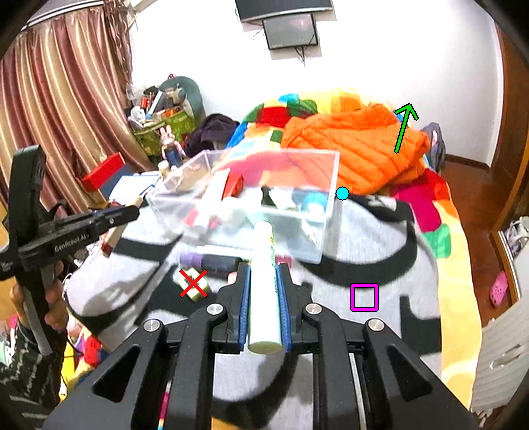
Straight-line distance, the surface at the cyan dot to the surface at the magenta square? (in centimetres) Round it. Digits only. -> 18
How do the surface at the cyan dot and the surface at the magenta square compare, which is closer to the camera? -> surface at the magenta square
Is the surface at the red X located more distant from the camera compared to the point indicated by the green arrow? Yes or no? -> no
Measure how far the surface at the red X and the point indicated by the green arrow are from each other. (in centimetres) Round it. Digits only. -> 195
